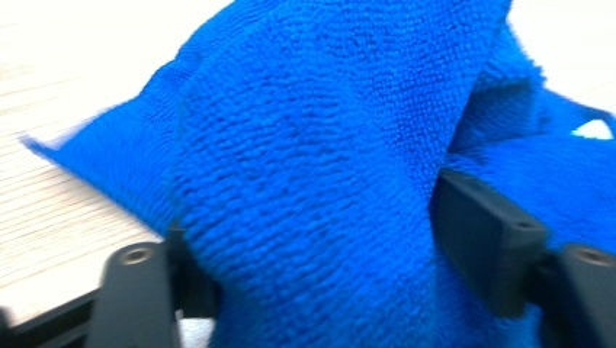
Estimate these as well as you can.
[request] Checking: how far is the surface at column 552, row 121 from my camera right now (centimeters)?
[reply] 11.7 cm
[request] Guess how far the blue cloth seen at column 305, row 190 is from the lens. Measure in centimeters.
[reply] 6.4 cm
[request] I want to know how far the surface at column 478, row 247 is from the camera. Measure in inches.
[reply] 2.8 in
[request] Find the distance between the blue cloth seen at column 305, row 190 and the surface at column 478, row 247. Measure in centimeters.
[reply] 4.2 cm
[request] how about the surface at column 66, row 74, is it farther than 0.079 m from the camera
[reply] Yes
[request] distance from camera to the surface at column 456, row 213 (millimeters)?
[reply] 79 mm
